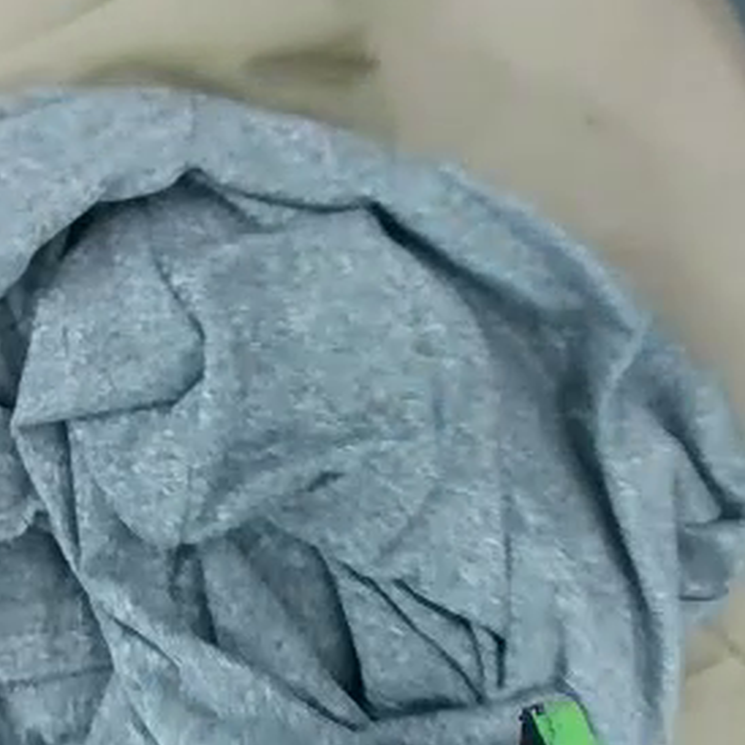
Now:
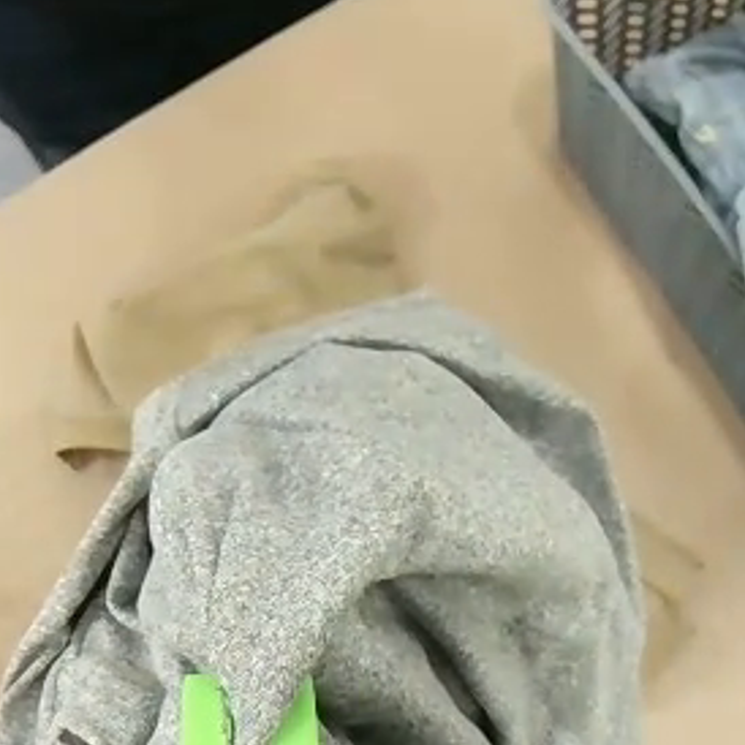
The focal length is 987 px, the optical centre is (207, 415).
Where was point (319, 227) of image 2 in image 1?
[247, 3]
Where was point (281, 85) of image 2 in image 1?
out of view
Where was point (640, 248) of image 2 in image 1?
out of view
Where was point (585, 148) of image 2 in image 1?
out of view
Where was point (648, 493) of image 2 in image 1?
out of view
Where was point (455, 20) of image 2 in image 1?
out of view
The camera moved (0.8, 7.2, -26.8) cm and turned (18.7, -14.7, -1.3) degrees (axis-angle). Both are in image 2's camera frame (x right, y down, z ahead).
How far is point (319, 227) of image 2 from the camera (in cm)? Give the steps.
Same point in image 1: (247, 3)
Lens distortion: too large to triangulate
Depth ~ 48.2 cm
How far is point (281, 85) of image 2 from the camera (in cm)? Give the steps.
Same point in image 1: out of view, so can't triangulate
Depth ~ 55.4 cm
